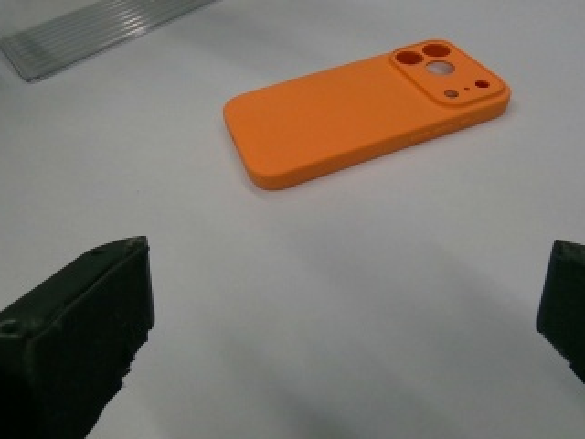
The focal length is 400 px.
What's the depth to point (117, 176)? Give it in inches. About 9 in
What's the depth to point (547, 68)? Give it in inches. About 9 in
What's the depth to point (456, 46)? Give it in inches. About 9 in
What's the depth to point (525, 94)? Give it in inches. About 9 in
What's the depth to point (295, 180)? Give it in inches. About 8 in
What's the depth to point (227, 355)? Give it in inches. About 6 in
